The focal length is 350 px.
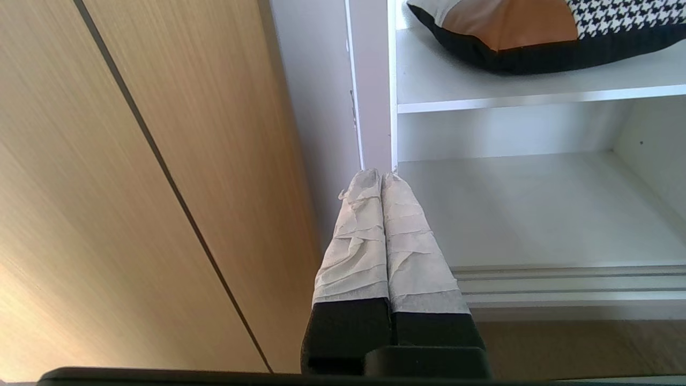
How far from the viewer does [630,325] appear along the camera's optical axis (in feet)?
2.528

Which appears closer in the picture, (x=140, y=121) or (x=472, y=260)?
(x=140, y=121)

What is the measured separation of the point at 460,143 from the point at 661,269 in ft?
1.952

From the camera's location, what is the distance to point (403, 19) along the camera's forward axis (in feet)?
2.753

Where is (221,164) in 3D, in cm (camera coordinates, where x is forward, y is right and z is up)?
(38.5, -13.6, 3.8)

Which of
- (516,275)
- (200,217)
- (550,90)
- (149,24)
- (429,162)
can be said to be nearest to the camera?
(149,24)

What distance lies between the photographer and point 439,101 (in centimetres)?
59.7

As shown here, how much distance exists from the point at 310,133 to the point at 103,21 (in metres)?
0.276

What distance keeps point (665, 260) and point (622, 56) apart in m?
0.513

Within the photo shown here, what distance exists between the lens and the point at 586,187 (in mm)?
1001

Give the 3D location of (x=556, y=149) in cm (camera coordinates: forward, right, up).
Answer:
(112.1, 68.9, 16.2)

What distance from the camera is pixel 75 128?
32.2 cm

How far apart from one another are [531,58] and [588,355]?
627 mm

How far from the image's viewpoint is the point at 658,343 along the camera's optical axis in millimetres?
736

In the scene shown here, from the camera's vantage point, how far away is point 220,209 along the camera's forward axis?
1.343ft

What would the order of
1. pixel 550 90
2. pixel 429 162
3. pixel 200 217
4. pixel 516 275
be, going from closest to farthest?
pixel 200 217, pixel 550 90, pixel 516 275, pixel 429 162

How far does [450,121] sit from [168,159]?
90.4cm

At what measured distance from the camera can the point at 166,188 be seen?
369 mm

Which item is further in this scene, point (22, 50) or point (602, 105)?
point (602, 105)

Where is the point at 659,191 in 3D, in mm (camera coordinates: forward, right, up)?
(913, 838, 22)

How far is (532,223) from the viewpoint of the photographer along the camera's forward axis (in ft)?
3.056

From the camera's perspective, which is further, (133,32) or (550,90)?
(550,90)

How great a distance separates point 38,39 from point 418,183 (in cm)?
95.0
